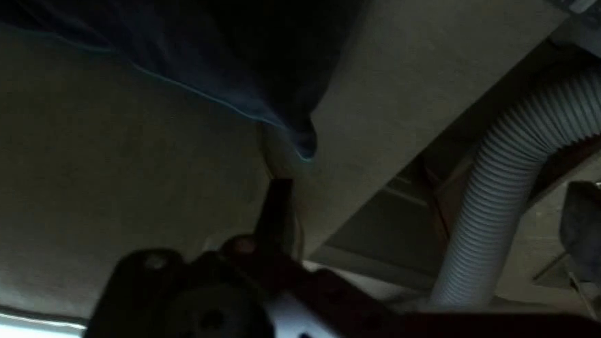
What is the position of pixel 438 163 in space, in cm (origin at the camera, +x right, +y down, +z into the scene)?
(45.7, -1.9, 163.5)

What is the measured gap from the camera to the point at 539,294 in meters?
1.34

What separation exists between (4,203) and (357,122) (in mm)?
418

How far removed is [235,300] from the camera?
0.12m

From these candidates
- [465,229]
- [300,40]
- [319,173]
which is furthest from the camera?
[465,229]

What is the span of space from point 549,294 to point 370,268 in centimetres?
49.0

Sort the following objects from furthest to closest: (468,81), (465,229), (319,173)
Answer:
(465,229) > (319,173) > (468,81)

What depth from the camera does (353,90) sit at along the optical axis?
637 mm

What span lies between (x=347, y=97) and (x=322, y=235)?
0.973 ft

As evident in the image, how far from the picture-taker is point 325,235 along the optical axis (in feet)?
2.83

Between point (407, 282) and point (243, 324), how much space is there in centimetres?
141.0

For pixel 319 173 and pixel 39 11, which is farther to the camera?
pixel 319 173

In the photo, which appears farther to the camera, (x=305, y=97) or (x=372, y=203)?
(x=372, y=203)

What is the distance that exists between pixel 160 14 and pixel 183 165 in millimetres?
194

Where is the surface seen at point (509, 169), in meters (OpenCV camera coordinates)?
(0.393, 0.001, 0.920)

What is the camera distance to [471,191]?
0.99 metres

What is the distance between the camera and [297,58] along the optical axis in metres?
0.53

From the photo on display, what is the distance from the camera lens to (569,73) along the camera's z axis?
87.0cm

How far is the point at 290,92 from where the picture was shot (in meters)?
0.54

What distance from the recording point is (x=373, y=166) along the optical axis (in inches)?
29.14

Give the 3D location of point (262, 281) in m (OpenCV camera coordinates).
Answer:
(-0.008, 0.023, 0.103)

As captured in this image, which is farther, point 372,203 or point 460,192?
point 372,203

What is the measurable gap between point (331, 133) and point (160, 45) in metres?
0.26
